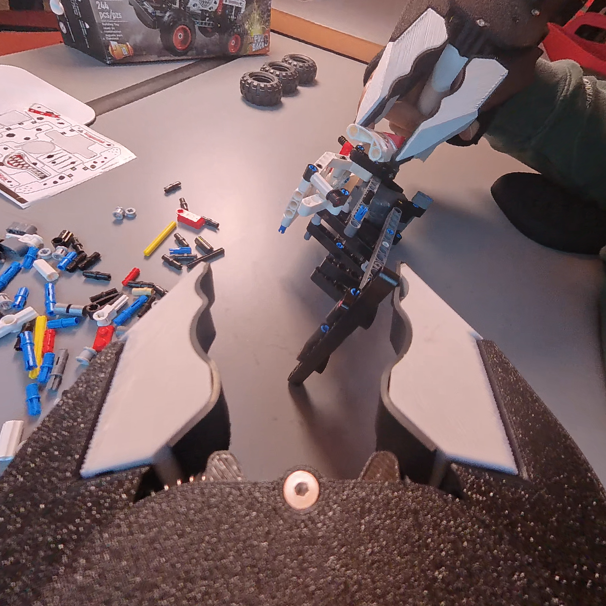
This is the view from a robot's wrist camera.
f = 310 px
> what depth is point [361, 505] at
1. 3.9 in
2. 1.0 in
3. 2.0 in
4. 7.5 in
3. 2.0 in
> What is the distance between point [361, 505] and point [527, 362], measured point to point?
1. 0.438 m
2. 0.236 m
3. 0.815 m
2. 0.236 m
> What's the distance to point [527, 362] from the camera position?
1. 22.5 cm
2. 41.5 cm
1. 22.5 cm
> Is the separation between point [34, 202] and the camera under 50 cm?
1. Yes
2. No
1. Yes
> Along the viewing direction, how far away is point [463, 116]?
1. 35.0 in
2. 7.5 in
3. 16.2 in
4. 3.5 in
2. 7.5 in
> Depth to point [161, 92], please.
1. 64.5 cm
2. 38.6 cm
2. 38.6 cm
